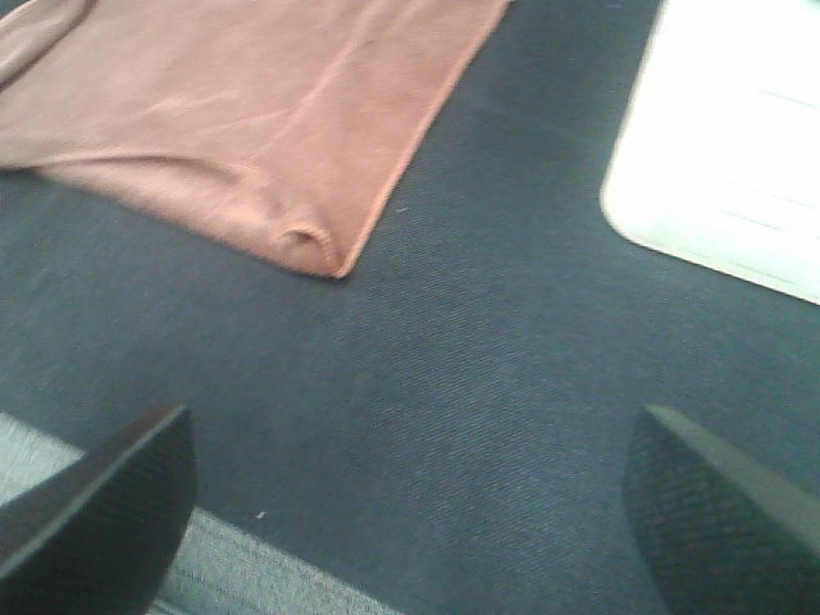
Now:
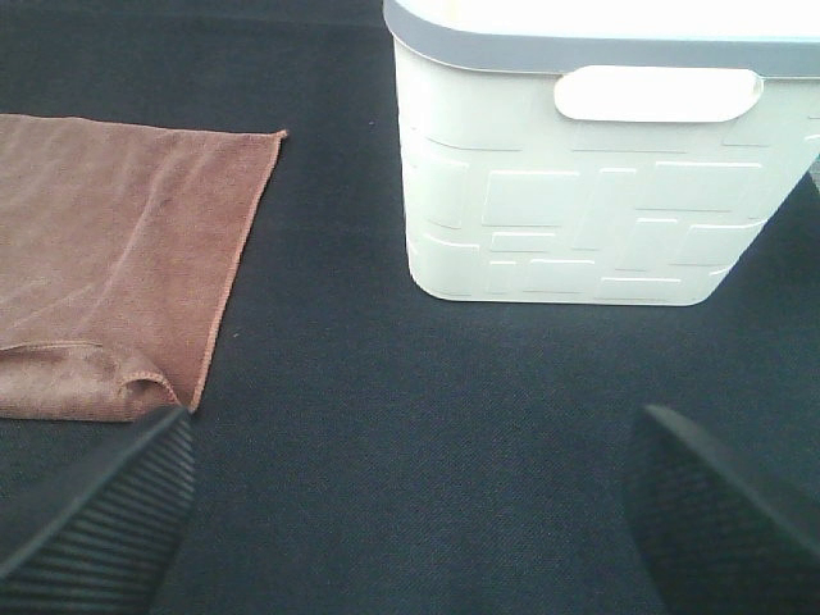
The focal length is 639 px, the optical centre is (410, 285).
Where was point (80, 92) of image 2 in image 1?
out of view
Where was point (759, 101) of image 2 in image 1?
out of view
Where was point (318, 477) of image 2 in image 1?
[443, 383]
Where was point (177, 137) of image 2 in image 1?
out of view
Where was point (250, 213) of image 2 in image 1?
[450, 79]
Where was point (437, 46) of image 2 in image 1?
out of view
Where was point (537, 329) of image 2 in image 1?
[728, 308]
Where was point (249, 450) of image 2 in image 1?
[384, 332]
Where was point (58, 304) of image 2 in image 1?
[244, 124]
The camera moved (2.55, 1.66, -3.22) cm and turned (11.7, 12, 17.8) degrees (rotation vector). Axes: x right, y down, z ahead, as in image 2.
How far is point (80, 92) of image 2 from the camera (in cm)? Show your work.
Match in image 1: out of view, so can't triangulate
Depth by eye ≈ 56.8 cm
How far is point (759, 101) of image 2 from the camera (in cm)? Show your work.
Match in image 1: out of view, so can't triangulate
Depth by eye ≈ 29.0 cm
